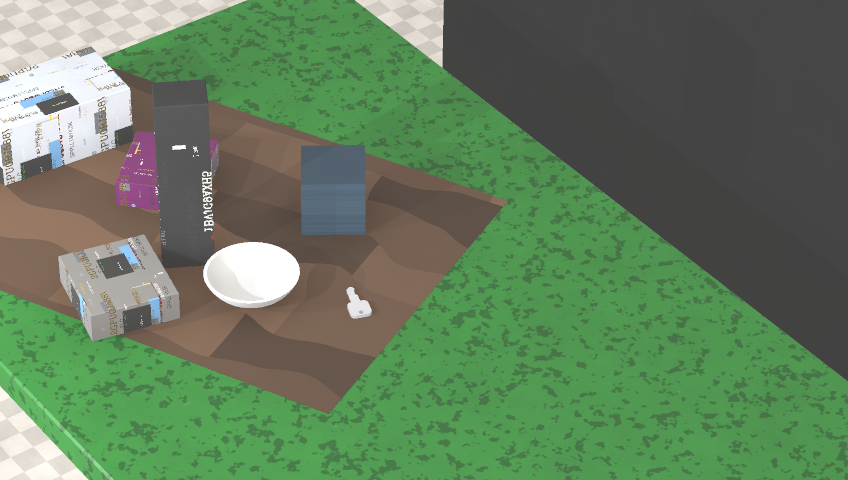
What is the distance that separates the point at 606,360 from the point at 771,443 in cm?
16.0

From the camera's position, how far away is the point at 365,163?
8.184 ft

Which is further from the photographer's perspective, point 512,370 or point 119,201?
point 119,201

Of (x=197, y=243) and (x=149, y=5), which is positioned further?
(x=149, y=5)

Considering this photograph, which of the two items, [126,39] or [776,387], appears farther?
[126,39]

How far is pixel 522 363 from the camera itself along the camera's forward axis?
2.287 meters

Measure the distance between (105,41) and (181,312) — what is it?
5.908ft

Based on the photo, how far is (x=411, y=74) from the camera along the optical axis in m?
2.603

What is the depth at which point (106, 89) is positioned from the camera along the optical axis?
247.5cm

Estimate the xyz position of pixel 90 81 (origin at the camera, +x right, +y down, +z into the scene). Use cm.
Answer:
(-29.7, -14.1, 248.4)

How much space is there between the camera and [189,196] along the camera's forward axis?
233.0 centimetres

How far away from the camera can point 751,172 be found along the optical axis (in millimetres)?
2562

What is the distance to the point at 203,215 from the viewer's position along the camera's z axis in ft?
7.692

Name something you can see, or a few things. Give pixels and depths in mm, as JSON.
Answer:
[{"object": "key", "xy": [357, 305], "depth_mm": 2336}, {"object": "box", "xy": [183, 172], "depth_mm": 2314}]

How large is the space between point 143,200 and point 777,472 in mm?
615

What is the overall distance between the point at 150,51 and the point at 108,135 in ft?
0.519

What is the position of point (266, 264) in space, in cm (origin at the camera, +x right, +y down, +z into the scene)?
(-13.4, 2.1, 236.9)

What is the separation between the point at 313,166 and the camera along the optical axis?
239.9 centimetres
